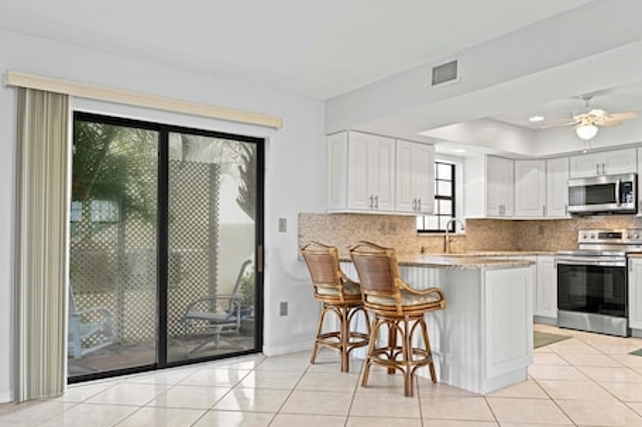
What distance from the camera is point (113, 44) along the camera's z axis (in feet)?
11.9

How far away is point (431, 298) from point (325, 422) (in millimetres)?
1151

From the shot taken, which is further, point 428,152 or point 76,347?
point 428,152

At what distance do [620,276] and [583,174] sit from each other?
137cm

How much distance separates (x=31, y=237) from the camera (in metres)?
3.36

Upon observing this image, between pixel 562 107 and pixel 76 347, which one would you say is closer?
pixel 76 347

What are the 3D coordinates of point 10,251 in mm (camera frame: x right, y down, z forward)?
(-2007, 249, 3360)

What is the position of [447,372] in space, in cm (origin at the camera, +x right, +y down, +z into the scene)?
(93, 116, 362)

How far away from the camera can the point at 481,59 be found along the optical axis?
11.3 ft

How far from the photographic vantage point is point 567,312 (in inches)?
228

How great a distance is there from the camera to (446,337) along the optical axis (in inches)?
144

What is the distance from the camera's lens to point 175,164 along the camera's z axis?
4205 millimetres

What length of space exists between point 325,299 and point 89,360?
182 centimetres

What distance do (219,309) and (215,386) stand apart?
3.05 feet

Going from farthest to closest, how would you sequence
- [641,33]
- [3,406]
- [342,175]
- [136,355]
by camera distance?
[342,175] → [136,355] → [3,406] → [641,33]

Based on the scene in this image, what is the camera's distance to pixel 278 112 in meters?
4.70

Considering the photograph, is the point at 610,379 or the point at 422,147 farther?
the point at 422,147

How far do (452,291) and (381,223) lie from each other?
194 centimetres

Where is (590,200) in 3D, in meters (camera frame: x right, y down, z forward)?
(3.22, -0.15, 5.91)

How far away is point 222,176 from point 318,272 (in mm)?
1218

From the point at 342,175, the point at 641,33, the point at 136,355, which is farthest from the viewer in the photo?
the point at 342,175

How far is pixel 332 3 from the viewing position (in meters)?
2.96

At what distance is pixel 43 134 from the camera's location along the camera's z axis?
3431mm
